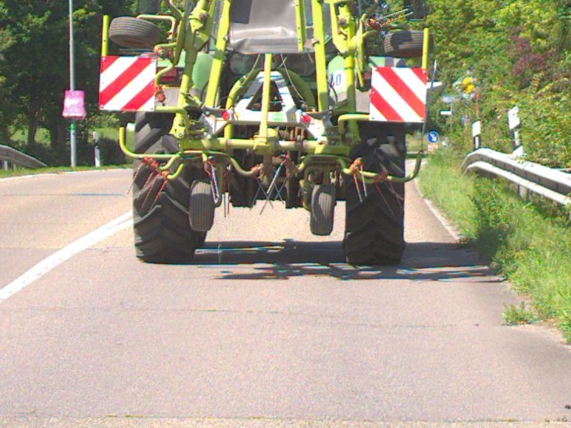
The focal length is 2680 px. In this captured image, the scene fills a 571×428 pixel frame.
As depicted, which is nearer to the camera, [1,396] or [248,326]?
[1,396]

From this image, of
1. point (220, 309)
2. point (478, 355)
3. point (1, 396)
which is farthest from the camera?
point (220, 309)

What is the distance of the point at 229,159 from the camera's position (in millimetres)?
20533

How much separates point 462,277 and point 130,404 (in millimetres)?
9366

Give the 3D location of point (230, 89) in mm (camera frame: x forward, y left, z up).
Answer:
(20751, 431, 960)

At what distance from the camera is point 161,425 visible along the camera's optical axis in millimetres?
12181

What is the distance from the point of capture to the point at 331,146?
20.7 m

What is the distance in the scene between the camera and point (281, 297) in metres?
19.7

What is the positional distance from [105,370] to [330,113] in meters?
7.45

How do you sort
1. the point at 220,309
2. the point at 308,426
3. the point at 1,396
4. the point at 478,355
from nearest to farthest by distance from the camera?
1. the point at 308,426
2. the point at 1,396
3. the point at 478,355
4. the point at 220,309

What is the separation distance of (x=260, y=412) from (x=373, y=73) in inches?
328

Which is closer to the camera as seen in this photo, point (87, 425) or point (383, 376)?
point (87, 425)

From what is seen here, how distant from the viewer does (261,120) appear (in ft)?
67.7

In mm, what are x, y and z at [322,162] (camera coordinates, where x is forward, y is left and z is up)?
(22618, -320, 433)

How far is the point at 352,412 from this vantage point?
1267 centimetres

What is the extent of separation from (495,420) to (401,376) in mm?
1887

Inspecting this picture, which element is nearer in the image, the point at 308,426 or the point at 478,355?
the point at 308,426

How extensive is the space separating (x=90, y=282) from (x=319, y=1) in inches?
115

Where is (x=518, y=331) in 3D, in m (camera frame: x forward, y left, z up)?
(17.16, -1.49, -0.75)

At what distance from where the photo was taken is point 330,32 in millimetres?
20663

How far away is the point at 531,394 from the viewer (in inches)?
535

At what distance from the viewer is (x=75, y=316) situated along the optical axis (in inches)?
704

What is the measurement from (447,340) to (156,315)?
7.93ft
